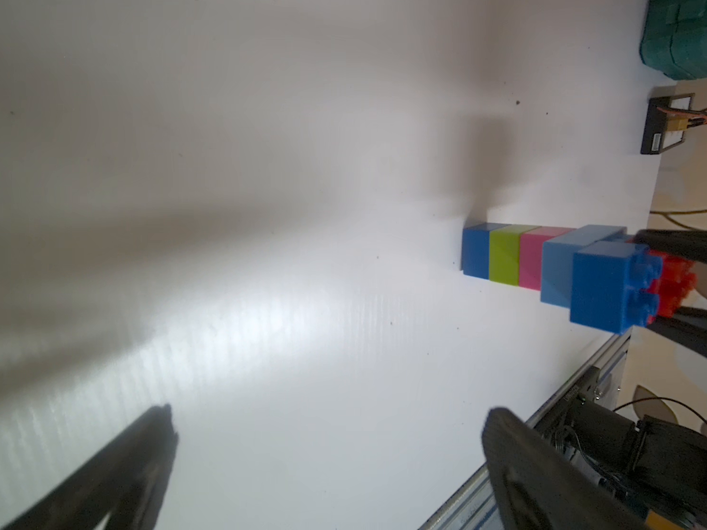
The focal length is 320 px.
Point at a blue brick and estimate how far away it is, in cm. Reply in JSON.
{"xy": [561, 247], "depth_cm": 16.6}
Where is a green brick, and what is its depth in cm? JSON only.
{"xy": [503, 237], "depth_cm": 20.0}
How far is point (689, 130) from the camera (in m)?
0.51
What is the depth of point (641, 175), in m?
0.45
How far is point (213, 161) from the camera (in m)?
0.12
